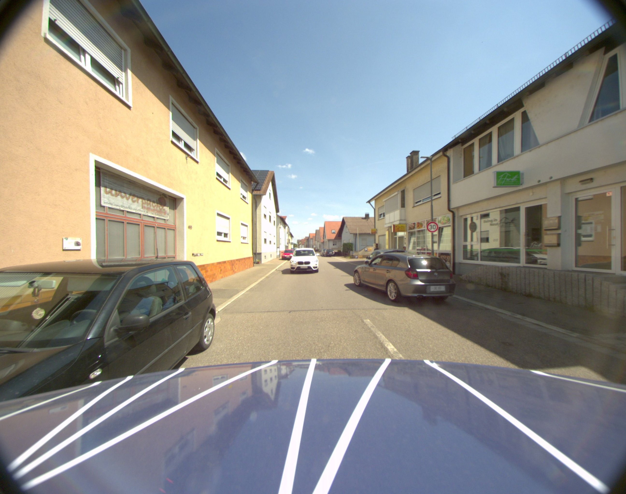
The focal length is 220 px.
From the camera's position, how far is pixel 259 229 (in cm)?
2172

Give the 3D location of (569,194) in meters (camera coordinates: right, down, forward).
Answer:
(7.53, -1.62, 6.48)

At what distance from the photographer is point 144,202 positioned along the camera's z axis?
19.9ft

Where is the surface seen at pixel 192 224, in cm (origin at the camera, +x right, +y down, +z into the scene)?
(-455, -94, 819)

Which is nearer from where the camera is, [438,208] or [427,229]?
[427,229]

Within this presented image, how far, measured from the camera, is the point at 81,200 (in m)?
4.12

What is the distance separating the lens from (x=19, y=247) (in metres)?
3.23

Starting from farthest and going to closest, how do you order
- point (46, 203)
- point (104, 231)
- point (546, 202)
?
point (546, 202) > point (104, 231) > point (46, 203)

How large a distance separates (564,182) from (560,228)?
1327mm

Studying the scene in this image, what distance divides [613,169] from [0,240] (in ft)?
38.9

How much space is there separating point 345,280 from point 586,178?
876cm

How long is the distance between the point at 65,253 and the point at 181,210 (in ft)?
14.2

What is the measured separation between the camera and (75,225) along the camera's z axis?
4.02 meters

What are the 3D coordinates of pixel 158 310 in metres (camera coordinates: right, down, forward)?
(-2.24, 0.88, 3.18)

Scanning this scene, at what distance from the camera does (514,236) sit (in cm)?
2276

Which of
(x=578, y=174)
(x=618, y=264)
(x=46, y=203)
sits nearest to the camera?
(x=46, y=203)

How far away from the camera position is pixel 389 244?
20.1m

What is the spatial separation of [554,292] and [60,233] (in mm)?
11172

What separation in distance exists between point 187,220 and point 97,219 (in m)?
3.20

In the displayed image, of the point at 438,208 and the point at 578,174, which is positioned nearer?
the point at 578,174

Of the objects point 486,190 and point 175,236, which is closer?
point 175,236

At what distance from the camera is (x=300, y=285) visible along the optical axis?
10.1 m

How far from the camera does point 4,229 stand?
3.07 metres
